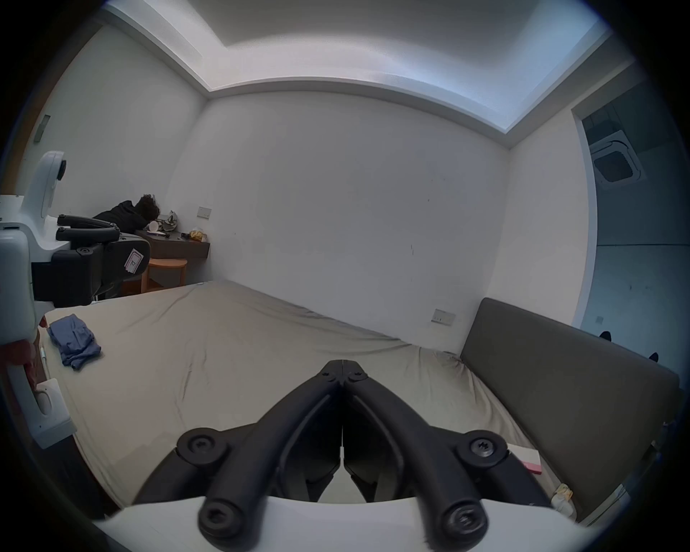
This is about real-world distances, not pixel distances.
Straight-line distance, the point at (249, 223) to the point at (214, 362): 3.9 ft.
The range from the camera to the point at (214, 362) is 1.9 ft.
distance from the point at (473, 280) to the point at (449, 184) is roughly 2.4 ft
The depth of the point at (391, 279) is 4.6 ft.
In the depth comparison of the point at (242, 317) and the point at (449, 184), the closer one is the point at (242, 317).
